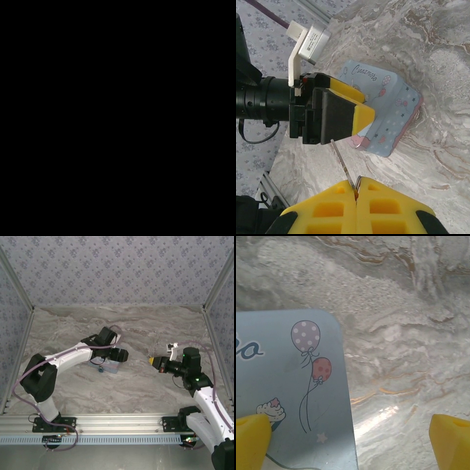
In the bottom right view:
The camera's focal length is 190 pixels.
To point right at the tin near [261, 382], I need to shift 0.04 metres to the left and 0.02 metres up.
Depth-wise, along the approach, the tin near [261, 382] lies in front of the fingers by 0.01 metres.
